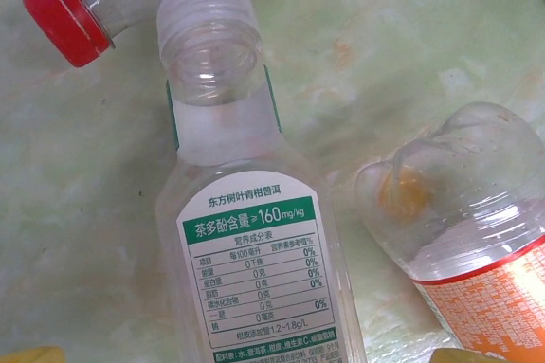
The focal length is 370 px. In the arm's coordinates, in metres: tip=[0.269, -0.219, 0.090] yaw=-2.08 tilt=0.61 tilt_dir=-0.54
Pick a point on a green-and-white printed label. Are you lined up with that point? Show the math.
Green-and-white printed label: at (261, 285)
Going straight down, the gripper lands at: (245, 333)
Offset right in the picture ≈ 0.005 m
Offset up in the picture ≈ 0.014 m
Picture right, in the arm's axes = (cos(yaw), sin(yaw)) = (cos(-2.08), sin(-2.08)) = (-0.487, -0.873)
Picture up, in the arm's axes = (-sin(yaw), cos(yaw)) = (0.873, -0.487)
Move = offset right × picture right + offset up × picture up = 0.005 × (-0.487, -0.873) + 0.014 × (0.873, -0.487) = (0.010, -0.011) m
Goal = tip + move = (0.269, -0.219) + (0.010, -0.011) = (0.279, -0.230) m
Length of the move = √(0.010² + (-0.011)²) = 0.015 m
Lined up (within 0.02 m)? 0.015 < 0.02, so yes
